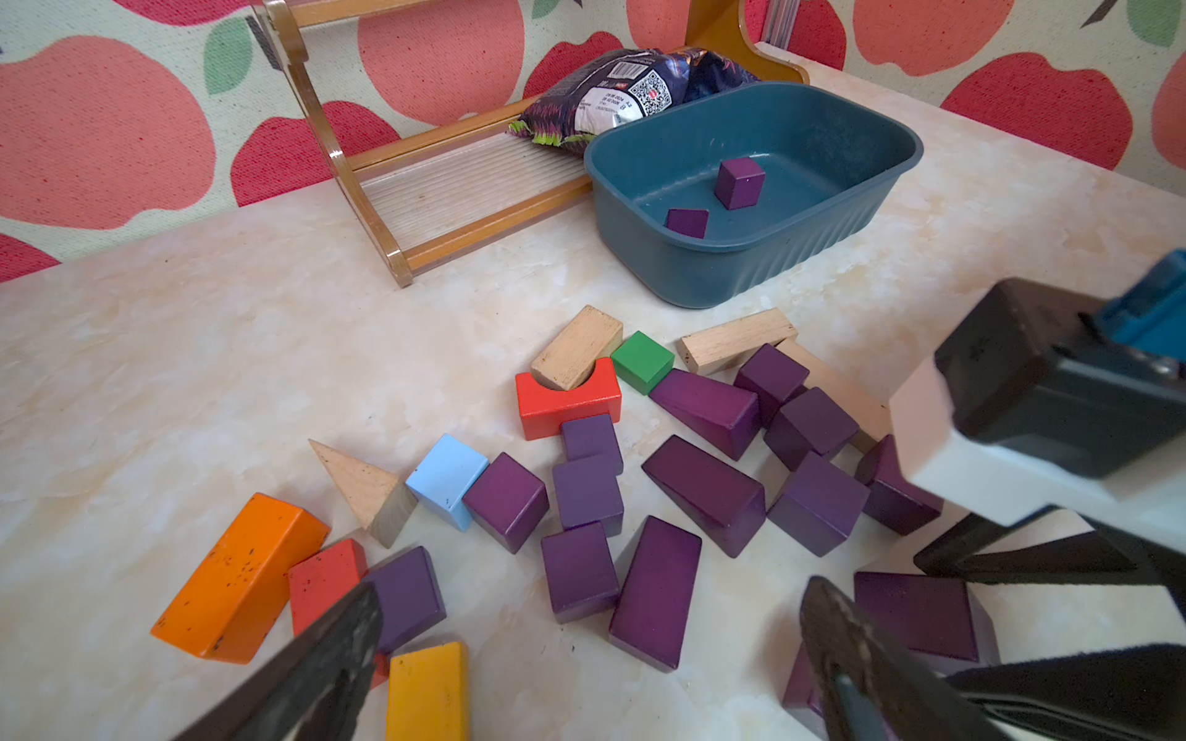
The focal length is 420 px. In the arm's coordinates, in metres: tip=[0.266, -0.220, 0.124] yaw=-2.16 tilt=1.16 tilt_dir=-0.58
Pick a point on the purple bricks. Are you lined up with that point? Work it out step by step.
Purple bricks: at (706, 494)
Spot straight below the gripper: (592, 659)
Offset right in the image ~ 0.059 m
Offset up in the image ~ 0.062 m
Image right, in the arm's axes = (cos(yaw), sin(yaw)) = (cos(-2.16), sin(-2.16)) = (-0.556, -0.831)
Image up, in the arm's axes = (-sin(yaw), cos(yaw)) = (0.831, -0.556)
Move = offset right * image right + offset up * image up = 0.059 * (-0.556, -0.831) + 0.062 * (0.831, -0.556) = (0.019, -0.084) m
Goal = tip + move = (0.266, -0.220) + (0.019, -0.084) = (0.285, -0.304) m
Distance to move = sqrt(0.019**2 + (-0.084)**2) = 0.086 m
Lined up (within 0.02 m)? 0.086 >= 0.02, so no
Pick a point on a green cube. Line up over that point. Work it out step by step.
Green cube: at (641, 362)
Spot straight below the gripper: (592, 659)
Offset right in the image ~ 0.034 m
Offset up in the image ~ 0.144 m
Image right, in the arm's axes = (cos(yaw), sin(yaw)) = (cos(-2.16), sin(-2.16)) = (-0.556, -0.831)
Image up, in the arm's axes = (-sin(yaw), cos(yaw)) = (0.831, -0.556)
Move = offset right * image right + offset up * image up = 0.034 * (-0.556, -0.831) + 0.144 * (0.831, -0.556) = (0.101, -0.108) m
Goal = tip + move = (0.266, -0.220) + (0.101, -0.108) = (0.367, -0.328) m
Distance to move = sqrt(0.101**2 + (-0.108)**2) = 0.148 m
Already lined up (within 0.02 m)? 0.148 >= 0.02, so no
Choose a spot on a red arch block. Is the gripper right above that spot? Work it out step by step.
Red arch block: at (569, 400)
Spot straight below the gripper: (592, 659)
Offset right in the image ~ -0.010 m
Offset up in the image ~ 0.110 m
Image right, in the arm's axes = (cos(yaw), sin(yaw)) = (cos(-2.16), sin(-2.16)) = (-0.556, -0.831)
Image up, in the arm's axes = (-sin(yaw), cos(yaw)) = (0.831, -0.556)
Move = offset right * image right + offset up * image up = -0.010 * (-0.556, -0.831) + 0.110 * (0.831, -0.556) = (0.097, -0.053) m
Goal = tip + move = (0.266, -0.220) + (0.097, -0.053) = (0.363, -0.273) m
Distance to move = sqrt(0.097**2 + (-0.053)**2) = 0.111 m
Lined up (within 0.02 m)? 0.111 >= 0.02, so no
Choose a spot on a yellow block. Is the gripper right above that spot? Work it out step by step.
Yellow block: at (427, 693)
Spot straight below the gripper: (592, 659)
Offset right in the image ~ -0.064 m
Offset up in the image ~ -0.012 m
Image right, in the arm's axes = (cos(yaw), sin(yaw)) = (cos(-2.16), sin(-2.16)) = (-0.556, -0.831)
Image up, in the arm's axes = (-sin(yaw), cos(yaw)) = (0.831, -0.556)
Move = offset right * image right + offset up * image up = -0.064 * (-0.556, -0.831) + (-0.012) * (0.831, -0.556) = (0.026, 0.060) m
Goal = tip + move = (0.266, -0.220) + (0.026, 0.060) = (0.292, -0.160) m
Distance to move = sqrt(0.026**2 + 0.060**2) = 0.065 m
Lined up (within 0.02 m)? 0.065 >= 0.02, so no
